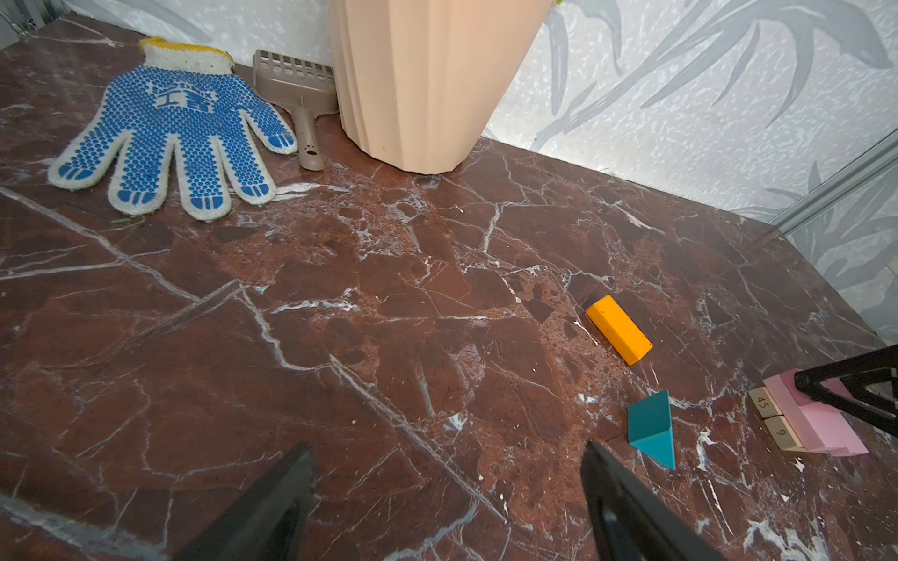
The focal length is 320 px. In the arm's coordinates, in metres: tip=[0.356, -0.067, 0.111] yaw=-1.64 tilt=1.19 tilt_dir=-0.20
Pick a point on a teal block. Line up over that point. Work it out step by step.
Teal block: at (651, 426)
Going straight down, the gripper lands at: (385, 509)
Offset right in the image ≈ 0.184 m
Offset up in the image ≈ 0.049 m
Image right, in the arm's axes = (cos(yaw), sin(yaw)) = (cos(-1.64), sin(-1.64)) = (-0.069, -0.998)
Image up, in the arm's axes = (-sin(yaw), cos(yaw)) = (0.998, -0.069)
Move = offset right × image right + offset up × image up = 0.184 × (-0.069, -0.998) + 0.049 × (0.998, -0.069) = (0.036, -0.187) m
New position = tip + move = (0.356, -0.067) + (0.036, -0.187) = (0.392, -0.254) m
Distance to move = √(0.036² + (-0.187)²) = 0.190 m
Already lined up (within 0.02 m)? 0.190 ≥ 0.02, so no
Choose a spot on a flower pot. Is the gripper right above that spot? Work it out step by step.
Flower pot: at (417, 82)
Going straight down, the gripper lands at: (385, 509)
Offset right in the image ≈ -0.022 m, ignoring height (the point only appears right of the landing spot because of the viewpoint)
Offset up in the image ≈ 0.259 m
Image right, in the arm's axes = (cos(yaw), sin(yaw)) = (cos(-1.64), sin(-1.64)) = (-0.069, -0.998)
Image up, in the arm's axes = (-sin(yaw), cos(yaw)) = (0.998, -0.069)
Move = offset right × image right + offset up × image up = -0.022 × (-0.069, -0.998) + 0.259 × (0.998, -0.069) = (0.260, 0.004) m
New position = tip + move = (0.356, -0.067) + (0.260, 0.004) = (0.616, -0.063) m
Distance to move = √(0.260² + 0.004²) = 0.260 m
Lined up (within 0.02 m)? 0.260 ≥ 0.02, so no
